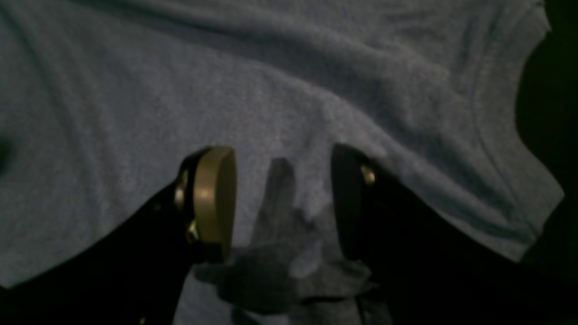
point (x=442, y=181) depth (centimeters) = 16.7
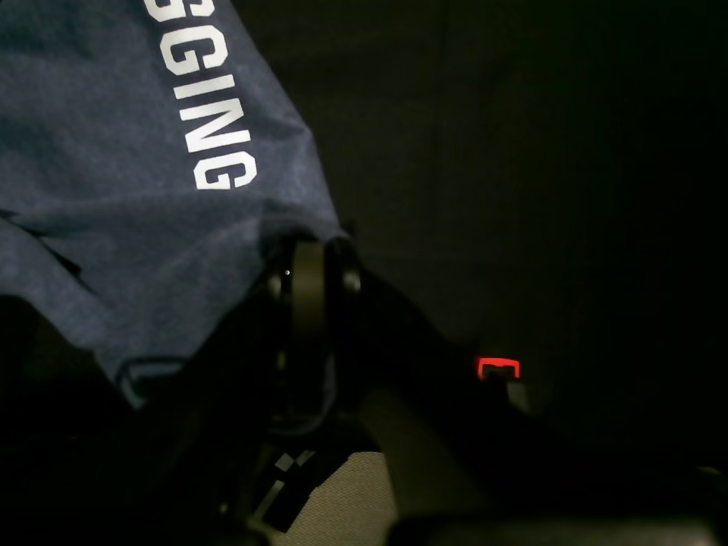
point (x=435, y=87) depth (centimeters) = 27.3
